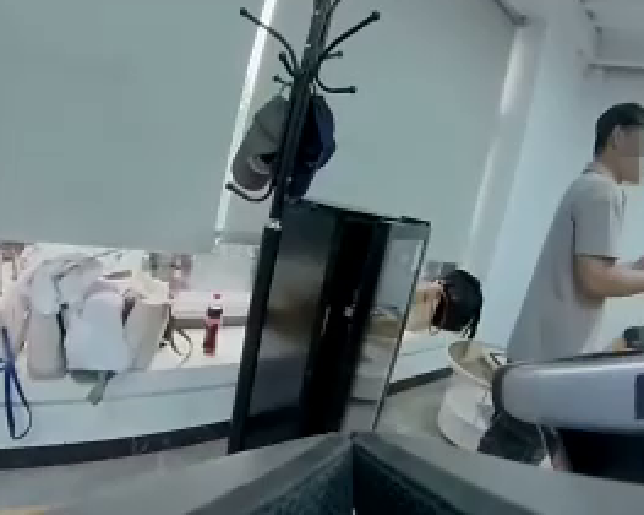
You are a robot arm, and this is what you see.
Prompt: Depth reading at point (314, 96)? Tell me briefly.
Response: Roughly 0.889 m from the viewpoint.

Prompt: Please report the distance between the lens and point (11, 347). Tell me briefly.
Response: Point (11, 347) sits about 0.923 m away.

Prompt: What's the range from the camera to point (613, 229)? Tell me briefly.
Response: About 0.842 m.

Prompt: Estimate the camera's range to point (167, 167). Tell me briefly.
Response: Approximately 1.183 m.

Prompt: Distance from camera: which is greater, point (606, 96) or point (642, 11)? Tell me briefly.
Response: Point (606, 96) lies farther out.

